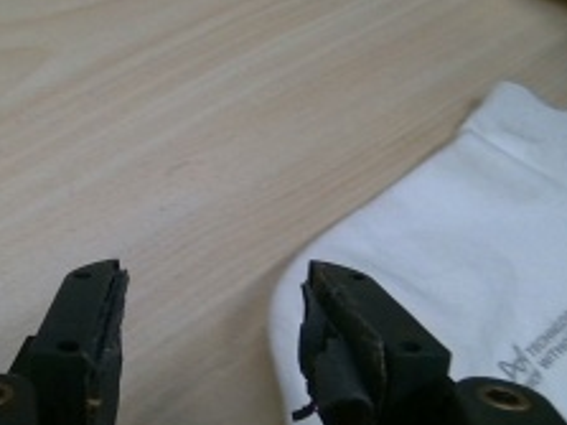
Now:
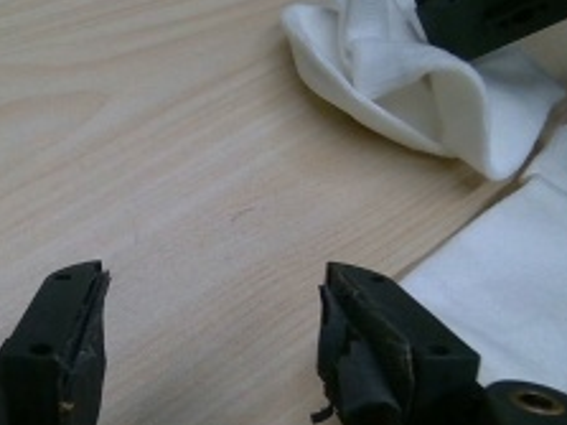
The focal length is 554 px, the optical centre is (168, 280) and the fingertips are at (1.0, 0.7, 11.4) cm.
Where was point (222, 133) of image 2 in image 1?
[161, 90]
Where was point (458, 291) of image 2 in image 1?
[385, 240]
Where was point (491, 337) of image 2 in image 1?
[412, 283]
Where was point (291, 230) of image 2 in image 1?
[226, 183]
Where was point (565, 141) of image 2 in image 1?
[500, 98]
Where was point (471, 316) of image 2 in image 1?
[394, 264]
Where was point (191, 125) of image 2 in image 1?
[131, 82]
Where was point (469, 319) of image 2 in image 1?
[391, 266]
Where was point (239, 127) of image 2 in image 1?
[178, 85]
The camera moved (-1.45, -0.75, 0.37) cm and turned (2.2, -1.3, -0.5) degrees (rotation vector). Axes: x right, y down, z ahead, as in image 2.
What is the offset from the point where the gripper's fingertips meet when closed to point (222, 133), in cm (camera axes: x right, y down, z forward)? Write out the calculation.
In image 1: (161, 90)
Lens distortion: small
Corrected for the turn = (161, 90) rotated by (-2.2, 1.3, 0.5) degrees = (175, 113)
Parallax in x = 175 - 222 = -47 px
Pixels from centre = 175 - 168 = 7 px
Depth = (focal length · move right - pixels from centre · move ahead) / parallax = (554 · (-1.45) - 7 · 0.37) / (-47) = (-803.3 - 2.59) / (-47) = -805.89 / (-47) = 17.1 cm
Right of the camera = (x - centre x) · depth / focal length = (222 - 168) · 17.1 / 554 = 1.7 cm
Down from the camera = (y - centre y) · depth / focal length = (133 - 280) · 17.1 / 554 = -4.5 cm
Offset = (right, down, depth) - fingertips = (1.7, -4.5, 17.1) - (1.0, 0.7, 11.4) = (0.7, -5.2, 5.7) cm
If I closed now, would that point be between the fingertips? no
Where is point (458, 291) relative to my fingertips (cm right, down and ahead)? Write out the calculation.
In image 1: (385, 240)
Lens distortion: small
Corrected for the turn = (385, 240) rotated by (-2.2, 1.3, 0.5) degrees = (399, 263)
Parallax in x = 399 - 458 = -59 px
Pixels from centre = 399 - 168 = 231 px
Depth = (focal length · move right - pixels from centre · move ahead) / parallax = (554 · (-1.45) - 231 · 0.37) / (-59) = (-803.3 - 85.47) / (-59) = -888.77 / (-59) = 15.1 cm
Right of the camera = (x - centre x) · depth / focal length = (458 - 168) · 15.1 / 554 = 7.9 cm
Down from the camera = (y - centre y) · depth / focal length = (291 - 280) · 15.1 / 554 = 0.3 cm
Offset = (right, down, depth) - fingertips = (7.9, 0.3, 15.1) - (1.0, 0.7, 11.4) = (6.9, -0.4, 3.7) cm
If I closed now, would that point be between the fingertips? no
